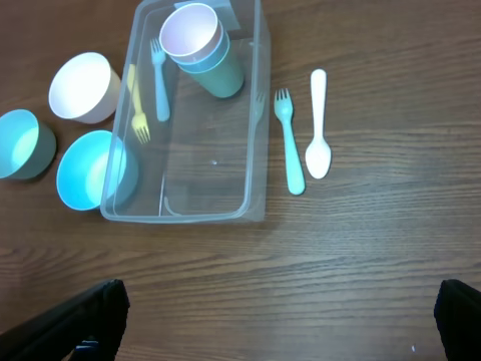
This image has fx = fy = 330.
From the camera's view, to sweep the pink cup away from the gripper, do you sweep to the left?
yes

To separate the pink cup from the gripper, is it good advice to move the pink cup toward the camera image's right?
no

